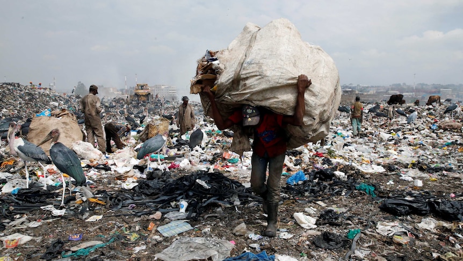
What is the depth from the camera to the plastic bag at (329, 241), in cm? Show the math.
Edges: (313, 238), (349, 246)
Real size across the view ≈ 36.4 cm
Apparent size = sqrt((349 - 313)^2 + (246 - 238)^2) = 37 px
Focal length ≈ 280 px
Distance from the camera = focal length * real size / apparent size = 280 * 36.4 / 37 = 275.5 cm
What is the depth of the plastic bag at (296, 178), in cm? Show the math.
Edges: (287, 183), (304, 173)
Real size across the view ≈ 35.9 cm
Apparent size = sqrt((304 - 287)^2 + (183 - 173)^2) = 20 px
Distance from the camera = focal length * real size / apparent size = 280 * 35.9 / 20 = 502.6 cm
